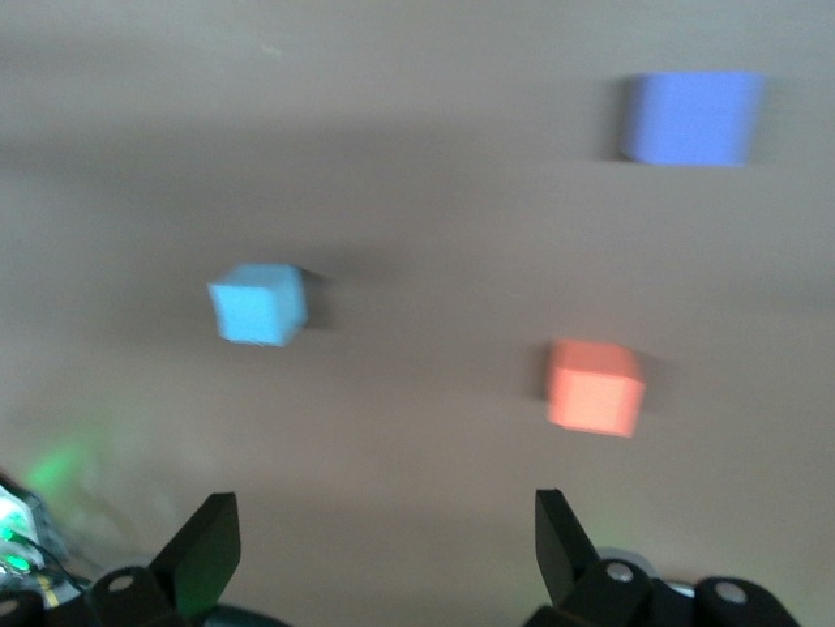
**Question:** Could you tell me the side and height adjustment to line the gripper up with the blue block at (692, 118), in inches?
**Answer:** 7.8 inches to the right and 6.8 inches up, then it's aligned.

**Question:** Is the orange block at (595, 391) less than 20 inches from the gripper's fingertips? Answer yes or no.
**Answer:** yes

**Question:** How much more forward travel do the fingers need to be level with the blue block at (692, 118), in inches?
**Answer:** Approx. 7.9 inches.

